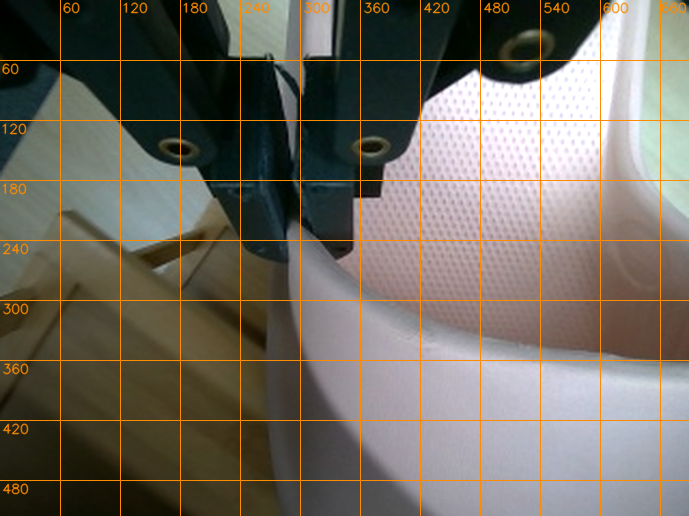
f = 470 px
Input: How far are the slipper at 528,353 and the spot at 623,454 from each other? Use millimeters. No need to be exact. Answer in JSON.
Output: {"estimate_mm": 25}
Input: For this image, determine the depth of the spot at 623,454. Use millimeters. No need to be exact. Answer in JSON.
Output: {"estimate_mm": 78}
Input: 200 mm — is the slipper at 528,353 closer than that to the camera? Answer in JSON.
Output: {"estimate": true}
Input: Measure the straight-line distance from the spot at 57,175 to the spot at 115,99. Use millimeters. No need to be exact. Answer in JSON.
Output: {"estimate_mm": 379}
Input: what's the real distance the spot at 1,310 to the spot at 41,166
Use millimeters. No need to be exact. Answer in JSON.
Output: {"estimate_mm": 253}
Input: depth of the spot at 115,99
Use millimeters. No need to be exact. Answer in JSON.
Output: {"estimate_mm": 60}
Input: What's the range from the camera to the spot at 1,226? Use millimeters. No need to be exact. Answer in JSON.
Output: {"estimate_mm": 386}
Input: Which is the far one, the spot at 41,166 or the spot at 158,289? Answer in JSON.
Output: {"estimate": "spot at 41,166"}
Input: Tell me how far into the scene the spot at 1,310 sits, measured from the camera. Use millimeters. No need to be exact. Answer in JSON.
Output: {"estimate_mm": 173}
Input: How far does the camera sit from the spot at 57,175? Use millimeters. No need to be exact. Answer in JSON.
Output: {"estimate_mm": 376}
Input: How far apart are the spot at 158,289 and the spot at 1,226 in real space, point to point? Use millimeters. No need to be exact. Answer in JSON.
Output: {"estimate_mm": 296}
